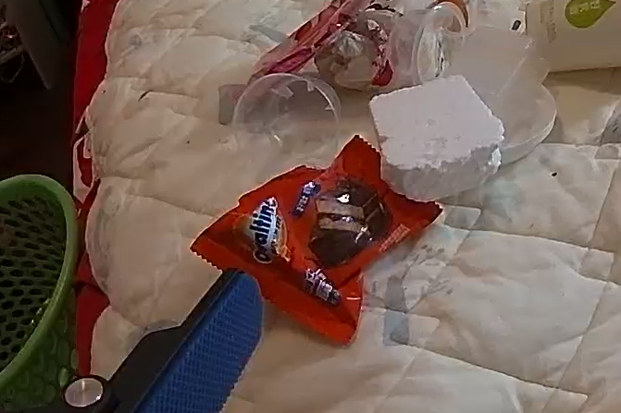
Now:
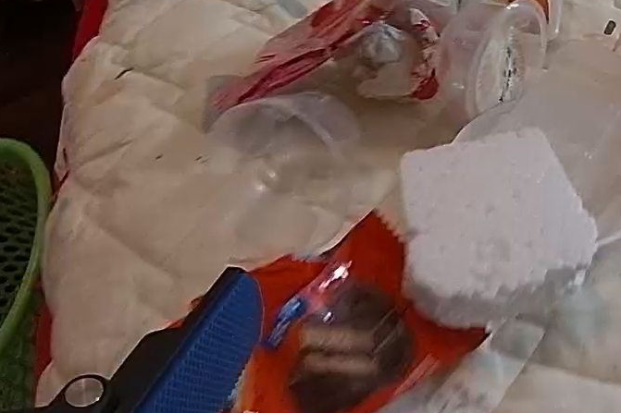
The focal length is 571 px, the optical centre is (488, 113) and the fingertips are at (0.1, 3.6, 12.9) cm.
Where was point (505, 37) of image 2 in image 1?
[436, 33]
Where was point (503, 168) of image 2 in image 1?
[438, 98]
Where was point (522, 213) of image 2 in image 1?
[452, 122]
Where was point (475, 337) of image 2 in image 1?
[432, 211]
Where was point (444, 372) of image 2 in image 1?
[414, 238]
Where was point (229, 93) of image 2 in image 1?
[240, 88]
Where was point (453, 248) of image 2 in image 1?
[409, 144]
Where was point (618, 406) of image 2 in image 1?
[537, 248]
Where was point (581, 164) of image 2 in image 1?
[492, 98]
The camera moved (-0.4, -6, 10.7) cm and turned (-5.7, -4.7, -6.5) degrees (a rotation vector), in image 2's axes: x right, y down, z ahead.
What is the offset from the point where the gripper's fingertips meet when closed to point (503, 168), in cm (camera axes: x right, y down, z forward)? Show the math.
Same point in image 1: (438, 98)
Lens distortion: small
Without the rotation = (438, 98) rotated by (5.7, 4.7, 6.5) degrees = (490, 38)
Disparity in y = 38 − 168 = -130 px
Pixels from centre = 38 − 113 = -75 px
Depth = (focal length × move down − pixels from centre × move ahead) / disparity = (571 × (-6) − (-75) × 10.7) / (-130) = (-3426 − (-802.5)) / (-130) = -2623.5 / (-130) = 20.2 cm
Right of the camera = (x − centre x) × depth / focal length = (503 − 488) × 20.2 / 571 = 0.5 cm
Down from the camera = (y − centre y) × depth / focal length = (168 − 113) × 20.2 / 571 = 1.9 cm
From the fingertips = (right, down, depth) − fingertips = (0.5, 1.9, 20.2) − (0.1, 3.6, 12.9) = (0.4, -1.7, 7.3) cm
Is that point where the fingertips would close? no
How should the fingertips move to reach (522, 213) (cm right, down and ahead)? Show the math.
Same point in image 1: (452, 122)
Lens distortion: small
Without the rotation = (452, 122) rotated by (5.7, 4.7, 6.5) degrees = (501, 64)
Disparity in y = 64 − 213 = -149 px
Pixels from centre = 64 − 113 = -49 px
Depth = (focal length × move down − pixels from centre × move ahead) / disparity = (571 × (-6) − (-49) × 10.7) / (-149) = (-3426 − (-524.3)) / (-149) = -2901.7 / (-149) = 19.5 cm
Right of the camera = (x − centre x) × depth / focal length = (522 − 488) × 19.5 / 571 = 1.2 cm
Down from the camera = (y − centre y) × depth / focal length = (213 − 113) × 19.5 / 571 = 3.4 cm
From the fingertips = (right, down, depth) − fingertips = (1.2, 3.4, 19.5) − (0.1, 3.6, 12.9) = (1.1, -0.2, 6.6) cm
Is that point where the fingertips would close? no
